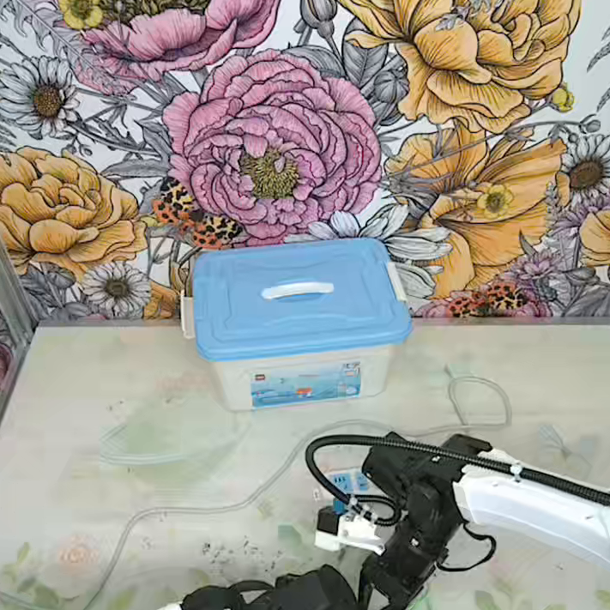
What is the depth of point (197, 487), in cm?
101.5
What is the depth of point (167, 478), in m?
1.029
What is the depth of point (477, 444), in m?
0.667
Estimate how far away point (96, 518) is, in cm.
98.0
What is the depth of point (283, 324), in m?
0.996
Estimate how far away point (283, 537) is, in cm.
95.0
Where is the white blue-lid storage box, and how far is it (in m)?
(280, 323), 0.999 m
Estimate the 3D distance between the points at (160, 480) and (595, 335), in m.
0.837
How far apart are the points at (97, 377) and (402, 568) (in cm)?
68.5
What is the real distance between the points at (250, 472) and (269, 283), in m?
0.299
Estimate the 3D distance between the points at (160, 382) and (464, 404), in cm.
53.3
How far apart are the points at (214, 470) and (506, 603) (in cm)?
47.5
